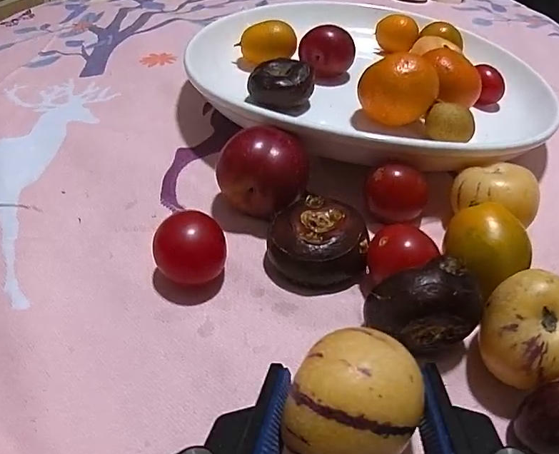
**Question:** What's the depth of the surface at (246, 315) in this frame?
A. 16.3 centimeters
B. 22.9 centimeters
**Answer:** A

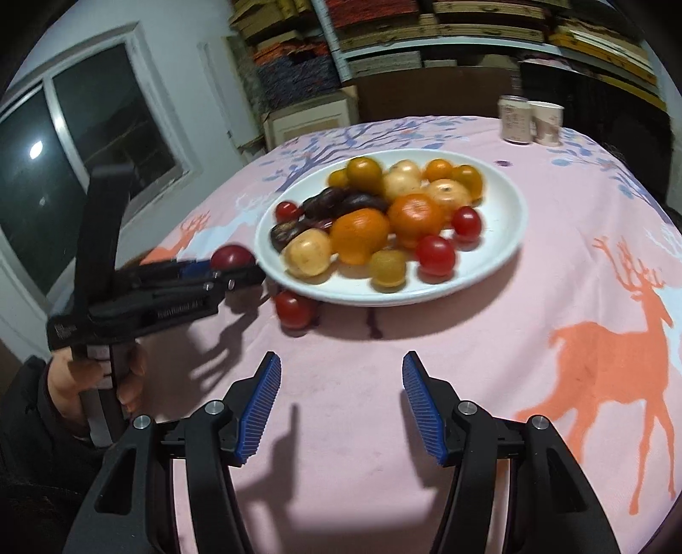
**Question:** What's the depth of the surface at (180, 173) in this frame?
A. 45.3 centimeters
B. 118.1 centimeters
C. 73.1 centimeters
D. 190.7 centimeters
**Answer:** B

